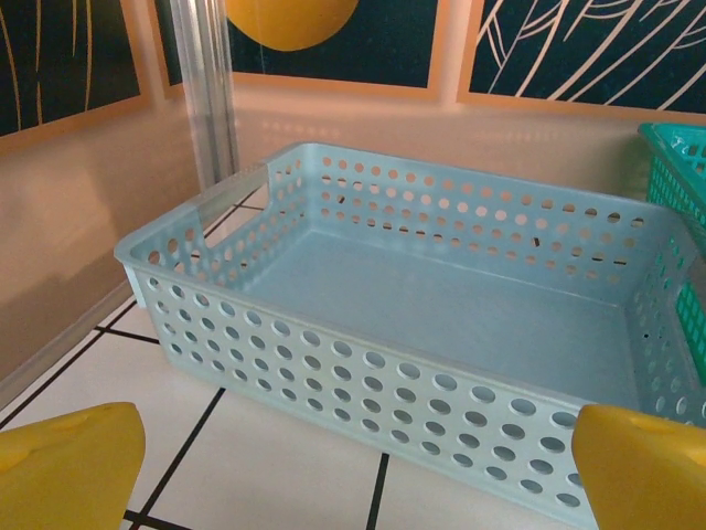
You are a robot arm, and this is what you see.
What's the camera depth reading for pixel [619, 106] (mm)? ~409mm.
Estimate how far pixel [375, 512] lies from pixel [692, 237] in the physical scene. (in mm) ~236mm.
So is pixel [684, 440] further from the camera than 47mm, would you say? (yes/no) Yes.
Of pixel [375, 512] and pixel [692, 237], which one is farther from the camera? Pixel [692, 237].
Which is farther away in this picture, pixel [594, 181] or pixel [247, 311]? Pixel [594, 181].
Tell me how far it is between pixel [247, 311] and pixel [684, 440]. (in mm) ~162mm.
